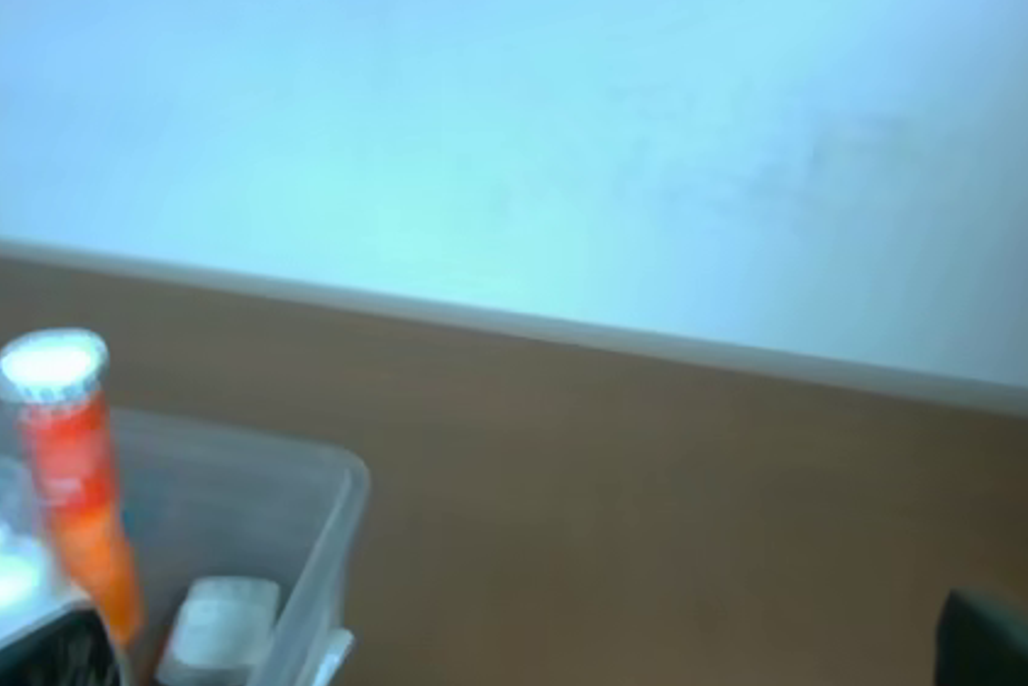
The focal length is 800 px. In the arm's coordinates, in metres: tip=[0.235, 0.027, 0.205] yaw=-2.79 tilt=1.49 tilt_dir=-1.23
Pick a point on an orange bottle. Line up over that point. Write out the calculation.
Orange bottle: pixel (69, 482)
Spot straight below the gripper: below the picture
Error right in the picture ≈ -0.145 m
Error up in the picture ≈ 0.165 m
Picture right, in the arm's axes = (cos(yaw), sin(yaw)) = (cos(-2.79), sin(-2.79)) = (-0.939, -0.344)
Picture up, in the arm's axes = (-sin(yaw), cos(yaw)) = (0.344, -0.939)
Move = error right · picture right + error up · picture up = -0.145 · (-0.939, -0.344) + 0.165 · (0.344, -0.939) = (0.193, -0.105) m
New position = tip + move = (0.235, 0.027) + (0.193, -0.105) = (0.428, -0.078) m
Distance to move = √(0.193² + (-0.105)²) = 0.220 m
Lined up before the move (within 0.02 m)? 0.220 ≥ 0.02, so no
